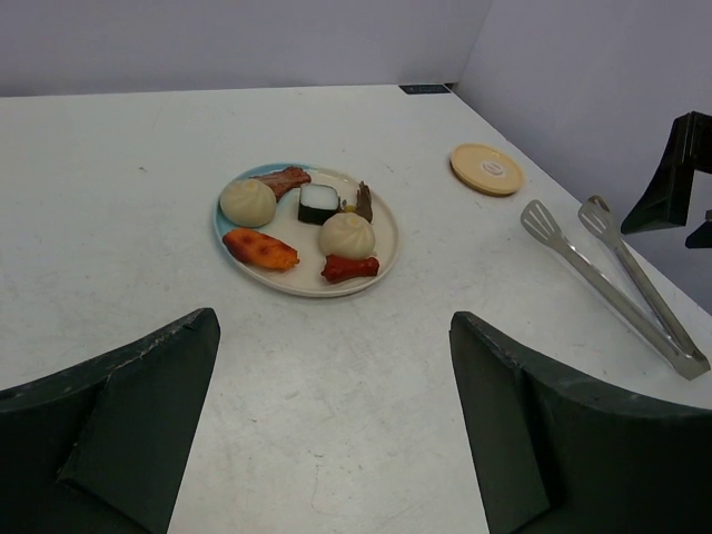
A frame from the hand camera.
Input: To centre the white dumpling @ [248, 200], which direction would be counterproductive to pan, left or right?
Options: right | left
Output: right
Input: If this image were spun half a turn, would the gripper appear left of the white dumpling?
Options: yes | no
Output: yes
